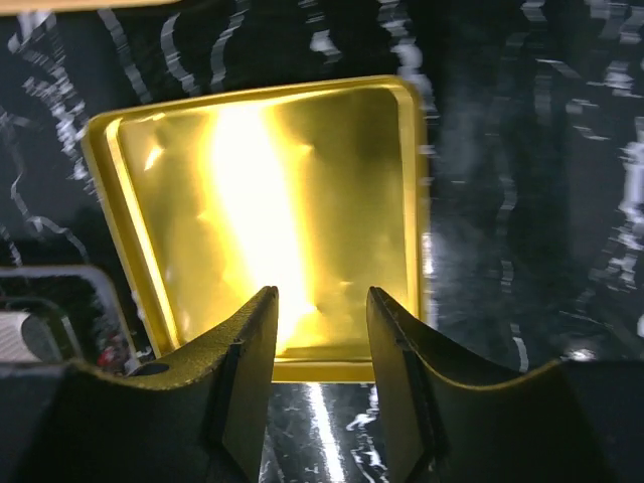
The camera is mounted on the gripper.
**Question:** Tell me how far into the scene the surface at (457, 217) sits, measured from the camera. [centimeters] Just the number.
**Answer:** 21.1

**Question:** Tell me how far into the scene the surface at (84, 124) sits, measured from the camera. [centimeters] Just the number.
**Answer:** 22.1

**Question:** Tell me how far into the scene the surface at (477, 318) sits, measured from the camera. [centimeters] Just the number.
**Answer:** 23.3

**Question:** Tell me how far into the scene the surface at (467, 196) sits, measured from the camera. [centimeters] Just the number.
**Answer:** 20.6

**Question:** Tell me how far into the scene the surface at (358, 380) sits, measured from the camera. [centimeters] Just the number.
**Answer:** 25.1

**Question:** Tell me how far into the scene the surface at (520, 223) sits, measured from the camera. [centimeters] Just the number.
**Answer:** 20.7

